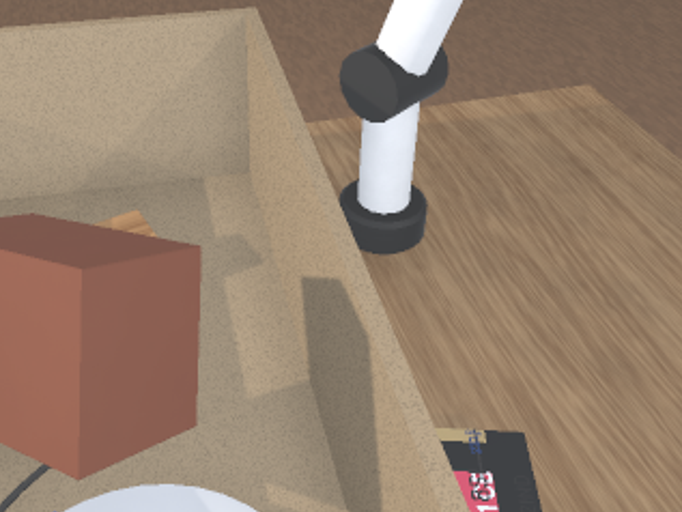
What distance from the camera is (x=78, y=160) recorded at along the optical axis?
0.728 meters

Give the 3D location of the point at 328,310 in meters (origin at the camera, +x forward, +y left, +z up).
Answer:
(0.493, 0.009, -0.032)

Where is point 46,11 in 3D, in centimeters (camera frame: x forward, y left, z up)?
(261.7, 100.1, 82.6)

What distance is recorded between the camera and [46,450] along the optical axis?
0.382m

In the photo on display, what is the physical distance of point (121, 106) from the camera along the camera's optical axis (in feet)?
2.311

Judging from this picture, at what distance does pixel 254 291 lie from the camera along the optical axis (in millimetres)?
658

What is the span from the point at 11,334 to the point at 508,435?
1.018 feet

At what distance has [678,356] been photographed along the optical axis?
0.634 meters

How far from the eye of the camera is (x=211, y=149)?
2.486ft

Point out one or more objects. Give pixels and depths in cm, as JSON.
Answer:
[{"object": "box", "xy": [57, 336], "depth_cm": 36.8}]

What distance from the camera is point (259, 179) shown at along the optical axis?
28.59 inches

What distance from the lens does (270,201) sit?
2.218ft
